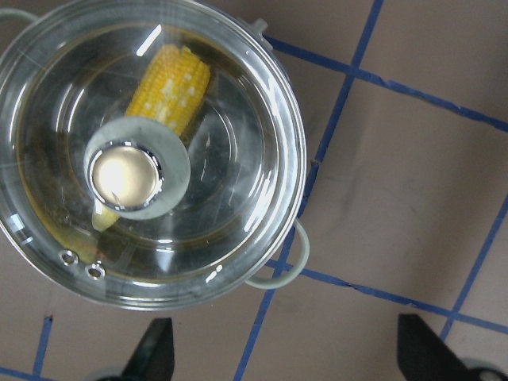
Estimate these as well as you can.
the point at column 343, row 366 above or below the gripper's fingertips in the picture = below
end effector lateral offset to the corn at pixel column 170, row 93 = 8 centimeters left
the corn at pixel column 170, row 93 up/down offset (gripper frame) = 12 centimeters up
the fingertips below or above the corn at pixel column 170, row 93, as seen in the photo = below
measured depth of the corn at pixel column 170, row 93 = 30 centimeters
